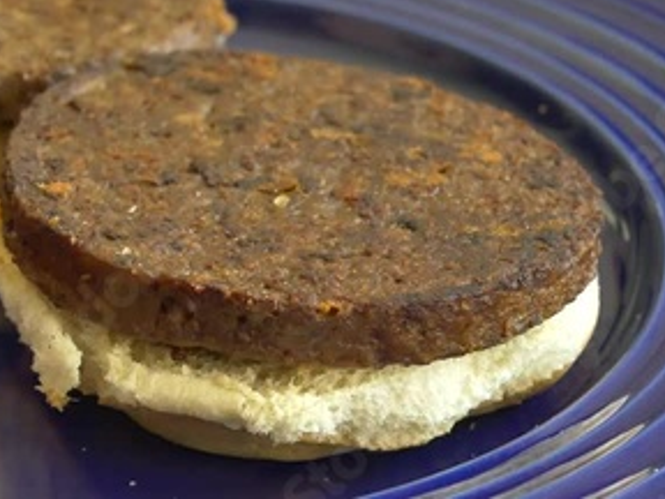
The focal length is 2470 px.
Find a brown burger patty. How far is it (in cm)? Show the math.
Position in the image: (294, 209)
Endpoints: (8, 181), (594, 241)
Size in the image = √((594 − 8)² + (241 − 181)²) = 589 px
True size ≈ 9.5 cm
Distance from the camera = focal length × true size ÷ size in the image = 2470 × 9.5 ÷ 589 = 39.8 cm
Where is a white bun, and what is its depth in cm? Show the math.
Position in the image: (271, 389)
Endpoints: (35, 356), (548, 384)
Size in the image = √((548 − 35)² + (384 − 356)²) = 514 px
True size ≈ 8.0 cm
Distance from the camera = focal length × true size ÷ size in the image = 2470 × 8.0 ÷ 514 = 38.4 cm
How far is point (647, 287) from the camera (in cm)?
42.7
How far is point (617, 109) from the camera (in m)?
0.473
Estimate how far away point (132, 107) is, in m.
0.431
